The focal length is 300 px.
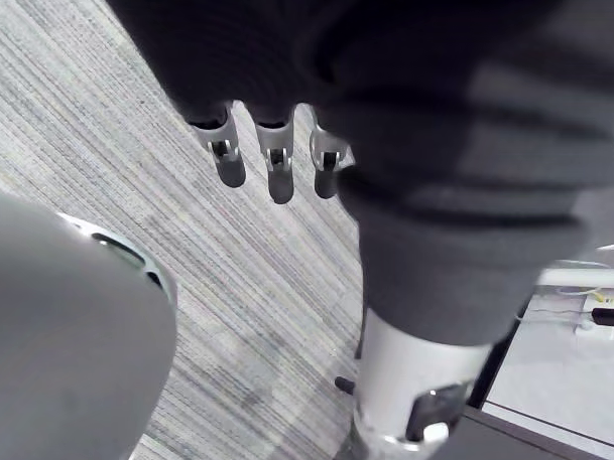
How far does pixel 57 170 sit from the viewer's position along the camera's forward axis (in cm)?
47.3

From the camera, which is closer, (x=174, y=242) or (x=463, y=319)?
(x=463, y=319)

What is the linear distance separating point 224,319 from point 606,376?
3.037ft

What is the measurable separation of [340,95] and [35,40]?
0.63 meters

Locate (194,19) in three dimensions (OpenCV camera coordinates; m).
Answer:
(-0.024, -0.045, 0.067)

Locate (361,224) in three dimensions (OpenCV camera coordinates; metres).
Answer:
(0.013, -0.001, 0.071)

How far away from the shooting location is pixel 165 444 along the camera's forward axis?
0.51 m

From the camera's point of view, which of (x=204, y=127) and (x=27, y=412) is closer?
(x=204, y=127)

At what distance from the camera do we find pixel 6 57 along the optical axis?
0.45m

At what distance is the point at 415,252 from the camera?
0.204 ft

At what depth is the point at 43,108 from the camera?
471 mm

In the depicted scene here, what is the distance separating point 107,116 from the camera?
1.675 ft

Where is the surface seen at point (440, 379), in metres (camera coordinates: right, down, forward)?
(0.033, 0.037, 0.074)

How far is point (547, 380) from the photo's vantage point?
0.80 metres

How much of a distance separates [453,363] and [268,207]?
0.58 m

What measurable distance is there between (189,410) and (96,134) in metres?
0.49

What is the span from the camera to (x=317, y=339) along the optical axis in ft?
2.17

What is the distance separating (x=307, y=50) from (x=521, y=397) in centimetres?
107.5

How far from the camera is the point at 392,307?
72 millimetres

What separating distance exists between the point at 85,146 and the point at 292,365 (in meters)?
0.54

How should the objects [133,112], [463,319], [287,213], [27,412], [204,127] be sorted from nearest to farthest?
[463,319] < [204,127] < [27,412] < [133,112] < [287,213]

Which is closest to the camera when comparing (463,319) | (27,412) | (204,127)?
(463,319)

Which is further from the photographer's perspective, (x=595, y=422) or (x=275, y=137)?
(x=595, y=422)
